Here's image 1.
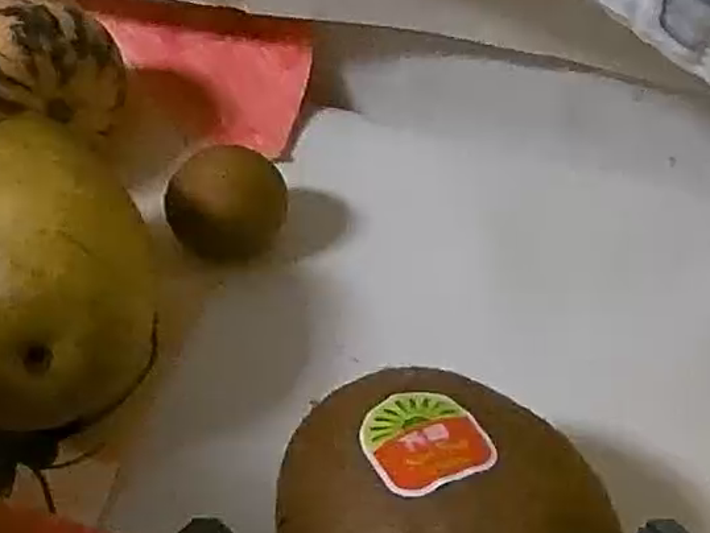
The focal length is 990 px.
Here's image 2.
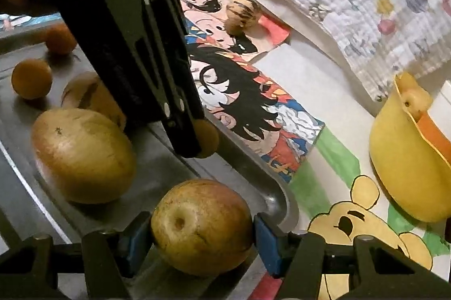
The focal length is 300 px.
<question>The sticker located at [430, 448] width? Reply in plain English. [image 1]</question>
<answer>Measured across, the sticker located at [430, 448] comes to 1.7cm.</answer>
